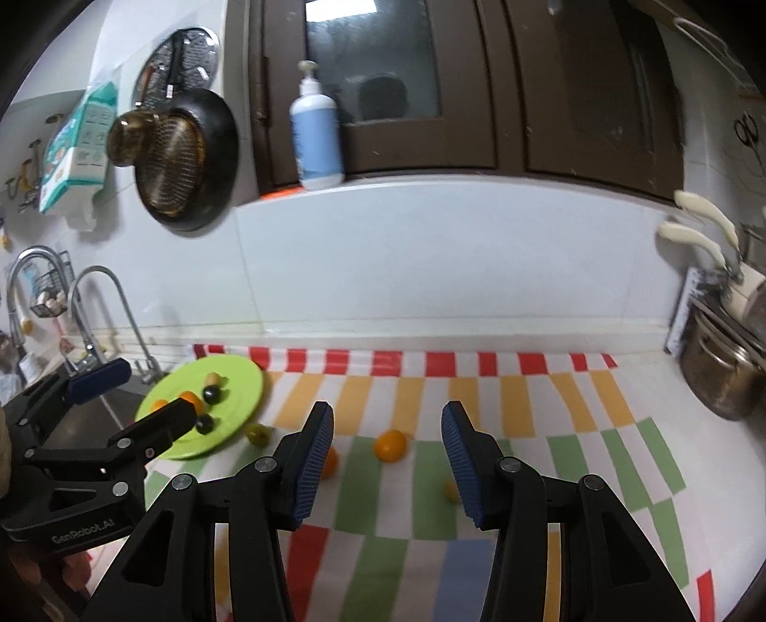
A gripper closing on the orange fruit at (390, 446) needs an opening of about 0.03m.
Along the camera's viewing axis, the orange fruit at (390, 446) is 0.27m out.
